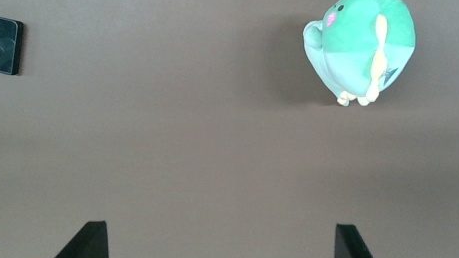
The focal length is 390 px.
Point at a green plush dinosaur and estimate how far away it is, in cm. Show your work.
Location: (360, 46)
Endpoints: (335, 4), (392, 81)
Size in the image = √((392 - 335)² + (81 - 4)²) = 96 px
True size ≈ 10.9 cm
Distance from the camera = focal length · true size / size in the image = 390 · 10.9 / 96 = 44.3 cm
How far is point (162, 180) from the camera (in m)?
0.626
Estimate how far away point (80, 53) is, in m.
0.607
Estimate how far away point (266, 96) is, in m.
0.605
